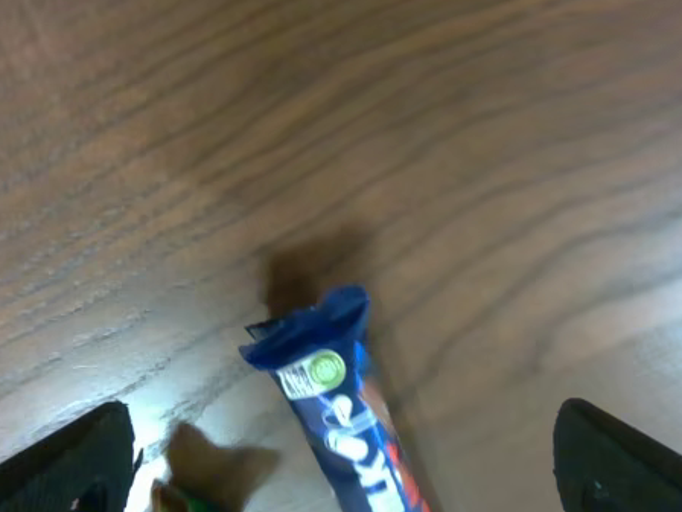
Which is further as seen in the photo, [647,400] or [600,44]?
[647,400]

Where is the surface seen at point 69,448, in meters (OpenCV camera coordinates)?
(-0.041, 0.029, 0.073)

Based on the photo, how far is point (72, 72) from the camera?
132mm

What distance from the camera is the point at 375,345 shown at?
0.164m

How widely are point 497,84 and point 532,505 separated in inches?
6.10

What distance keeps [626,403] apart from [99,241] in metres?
0.192

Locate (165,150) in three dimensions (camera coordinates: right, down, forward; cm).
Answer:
(-5.0, -3.0, 14.1)

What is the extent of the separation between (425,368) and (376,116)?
0.277ft

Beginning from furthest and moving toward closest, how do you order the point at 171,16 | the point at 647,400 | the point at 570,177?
the point at 647,400 → the point at 570,177 → the point at 171,16

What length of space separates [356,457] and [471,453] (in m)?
0.057

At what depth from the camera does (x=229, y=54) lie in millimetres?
138

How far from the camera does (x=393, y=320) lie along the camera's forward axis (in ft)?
0.535

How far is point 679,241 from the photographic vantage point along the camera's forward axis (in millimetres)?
173

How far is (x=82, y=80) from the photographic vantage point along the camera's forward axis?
133 millimetres

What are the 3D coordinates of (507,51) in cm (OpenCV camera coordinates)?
(5.0, -6.2, 14.9)

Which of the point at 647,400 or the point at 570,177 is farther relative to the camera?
the point at 647,400

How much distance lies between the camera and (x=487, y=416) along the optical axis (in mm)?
177

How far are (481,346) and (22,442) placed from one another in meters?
0.152

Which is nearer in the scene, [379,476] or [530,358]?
[379,476]

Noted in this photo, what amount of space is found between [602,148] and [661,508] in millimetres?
125

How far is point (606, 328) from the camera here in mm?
176

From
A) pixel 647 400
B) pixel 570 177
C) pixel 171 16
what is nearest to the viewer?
pixel 171 16

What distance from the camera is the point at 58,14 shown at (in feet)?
0.424
